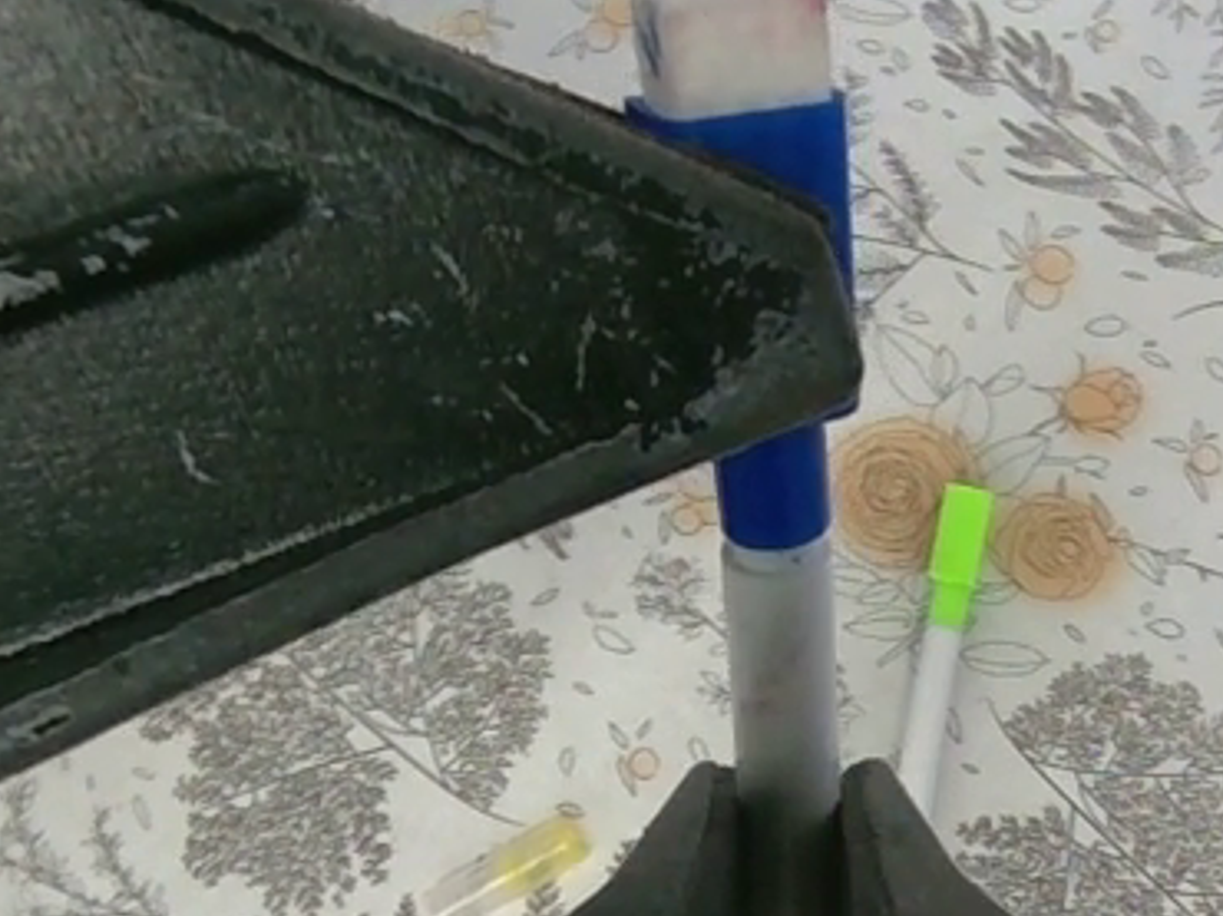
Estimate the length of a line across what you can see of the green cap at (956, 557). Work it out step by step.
Real span ≈ 3.4 cm
Edge pixels: (943, 627), (970, 488)
Span in the image = √((970 - 943)² + (627 - 488)²) = 142 px
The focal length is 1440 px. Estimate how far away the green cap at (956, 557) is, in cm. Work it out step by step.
Distance = focal length · real span / span in the image = 1440 · 3.4 / 142 = 34.5 cm
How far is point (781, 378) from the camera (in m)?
0.092
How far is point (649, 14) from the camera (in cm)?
9.4
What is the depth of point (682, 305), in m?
0.089
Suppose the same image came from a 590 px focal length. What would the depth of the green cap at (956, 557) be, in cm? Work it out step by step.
Distance = focal length · real span / span in the image = 590 · 3.4 / 142 = 14.1 cm
